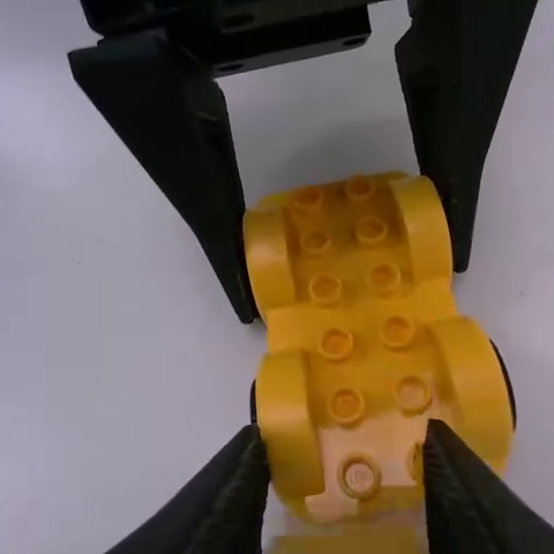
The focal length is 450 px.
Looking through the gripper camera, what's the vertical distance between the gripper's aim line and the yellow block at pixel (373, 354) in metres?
up: 0.006 m
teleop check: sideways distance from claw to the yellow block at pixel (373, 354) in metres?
right: 0.007 m
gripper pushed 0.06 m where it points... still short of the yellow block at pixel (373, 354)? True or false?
false
